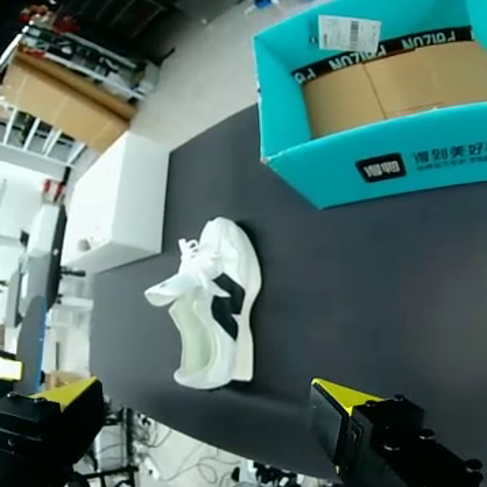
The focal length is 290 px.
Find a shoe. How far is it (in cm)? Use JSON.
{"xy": [210, 295], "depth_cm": 43.3}
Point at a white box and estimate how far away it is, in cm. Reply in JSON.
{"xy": [116, 202], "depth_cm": 61.3}
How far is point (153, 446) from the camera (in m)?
1.78
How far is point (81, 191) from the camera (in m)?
0.87
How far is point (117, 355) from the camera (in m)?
0.78
